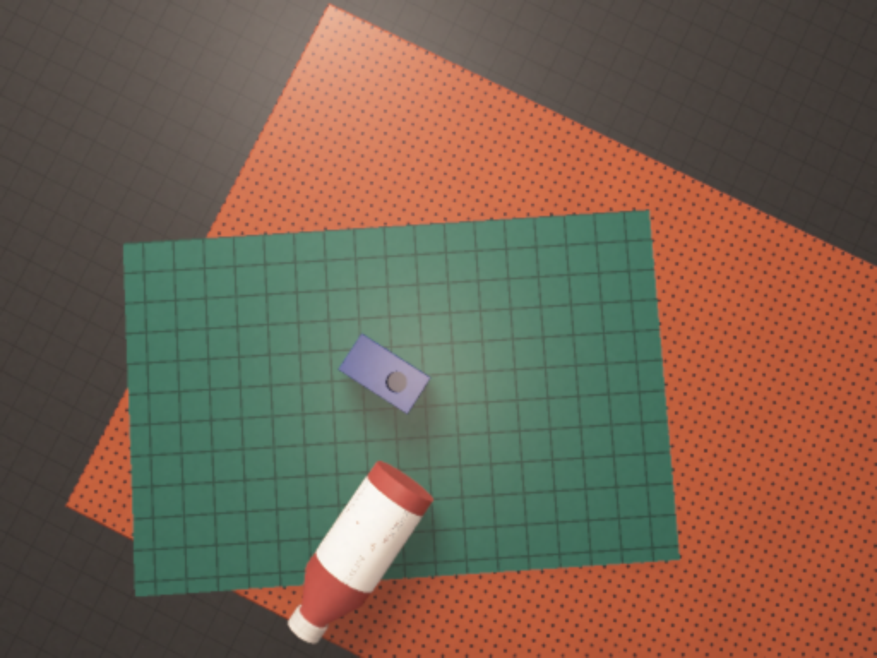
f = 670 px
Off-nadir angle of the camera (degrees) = 4
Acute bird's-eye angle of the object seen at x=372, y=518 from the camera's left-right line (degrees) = 56
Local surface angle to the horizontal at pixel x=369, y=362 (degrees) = 0
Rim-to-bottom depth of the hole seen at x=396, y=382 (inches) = 1
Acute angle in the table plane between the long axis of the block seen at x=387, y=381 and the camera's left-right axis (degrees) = 33
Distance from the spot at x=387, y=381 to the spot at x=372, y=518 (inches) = 5
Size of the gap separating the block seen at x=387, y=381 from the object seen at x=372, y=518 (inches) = 2
